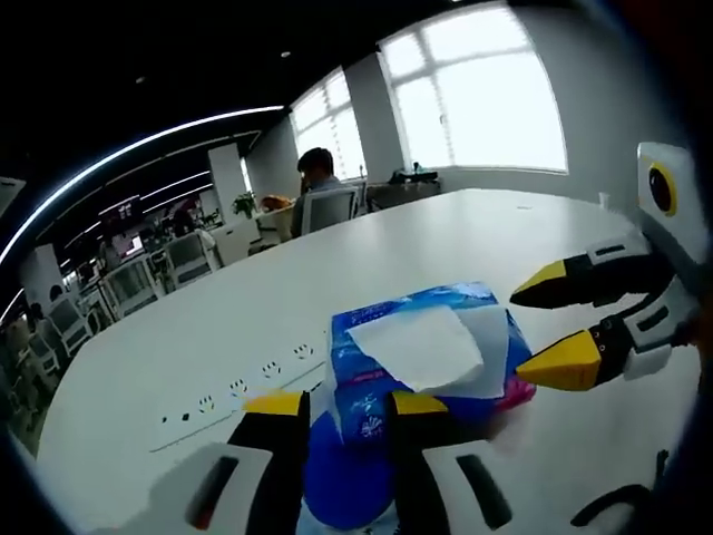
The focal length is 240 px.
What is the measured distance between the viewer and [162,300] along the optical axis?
55.0 centimetres

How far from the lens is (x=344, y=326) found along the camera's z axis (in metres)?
0.150

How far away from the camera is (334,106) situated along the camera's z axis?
9.904ft

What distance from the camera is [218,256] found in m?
2.581

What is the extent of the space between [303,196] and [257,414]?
50.34 inches

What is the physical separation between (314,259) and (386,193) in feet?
6.977

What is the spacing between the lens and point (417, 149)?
91.43 inches

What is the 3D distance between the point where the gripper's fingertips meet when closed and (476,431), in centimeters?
10.8

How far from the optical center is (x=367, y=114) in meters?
2.561

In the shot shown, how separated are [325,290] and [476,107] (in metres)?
2.253

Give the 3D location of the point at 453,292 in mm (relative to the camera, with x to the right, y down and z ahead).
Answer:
(66, 7, 147)

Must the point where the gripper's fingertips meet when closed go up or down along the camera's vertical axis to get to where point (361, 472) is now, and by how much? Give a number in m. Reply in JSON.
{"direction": "down", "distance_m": 0.069}

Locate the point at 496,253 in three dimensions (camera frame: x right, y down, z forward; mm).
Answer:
(279, -55, 400)

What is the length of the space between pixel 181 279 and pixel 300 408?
2.750m

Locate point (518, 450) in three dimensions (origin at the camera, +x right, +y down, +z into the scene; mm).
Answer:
(114, 117, 100)

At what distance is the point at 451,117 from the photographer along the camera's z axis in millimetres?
1760

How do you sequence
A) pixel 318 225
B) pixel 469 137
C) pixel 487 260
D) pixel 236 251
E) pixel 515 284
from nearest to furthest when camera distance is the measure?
pixel 515 284 → pixel 487 260 → pixel 318 225 → pixel 469 137 → pixel 236 251

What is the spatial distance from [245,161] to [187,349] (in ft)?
21.695

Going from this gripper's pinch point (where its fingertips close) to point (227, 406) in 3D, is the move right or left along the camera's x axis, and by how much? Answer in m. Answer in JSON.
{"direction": "left", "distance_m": 0.124}

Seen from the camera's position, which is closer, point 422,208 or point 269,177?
point 422,208

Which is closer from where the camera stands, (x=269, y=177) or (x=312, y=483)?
(x=312, y=483)

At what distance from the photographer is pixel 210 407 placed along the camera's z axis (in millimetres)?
187

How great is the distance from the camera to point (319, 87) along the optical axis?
3081mm

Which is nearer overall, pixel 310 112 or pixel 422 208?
pixel 422 208

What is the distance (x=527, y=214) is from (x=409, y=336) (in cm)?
82.1

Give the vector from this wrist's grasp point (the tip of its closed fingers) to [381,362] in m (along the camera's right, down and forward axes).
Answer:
(0.017, -0.007, -0.005)

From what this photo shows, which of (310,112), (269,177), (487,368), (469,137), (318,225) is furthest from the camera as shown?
(269,177)
